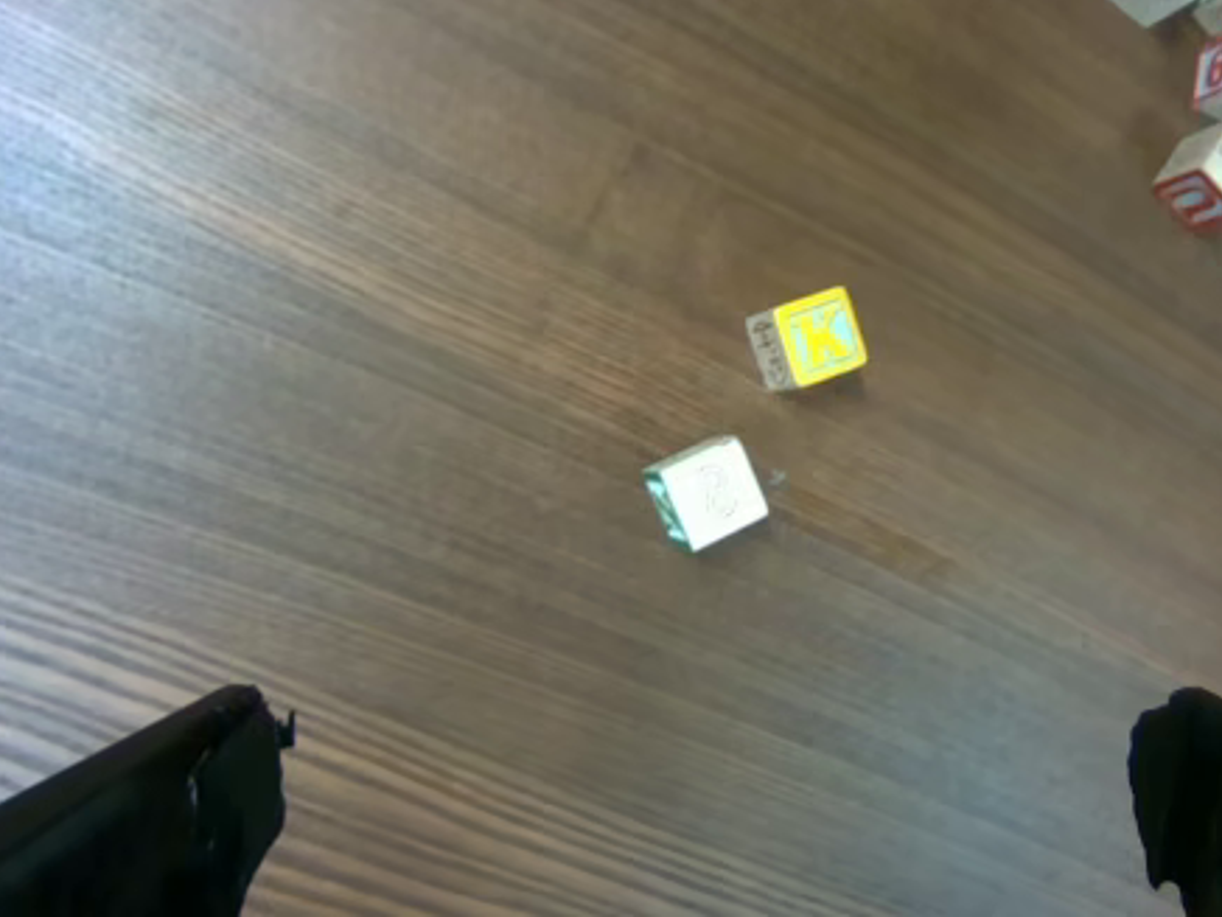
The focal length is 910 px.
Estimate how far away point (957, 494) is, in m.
0.371
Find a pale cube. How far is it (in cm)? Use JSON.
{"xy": [702, 483], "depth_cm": 30.7}
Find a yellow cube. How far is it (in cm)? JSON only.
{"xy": [808, 340], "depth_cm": 32.2}
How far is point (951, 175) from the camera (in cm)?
37.6
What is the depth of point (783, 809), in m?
0.344
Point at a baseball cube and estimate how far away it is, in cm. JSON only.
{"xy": [1212, 178], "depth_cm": 38.1}
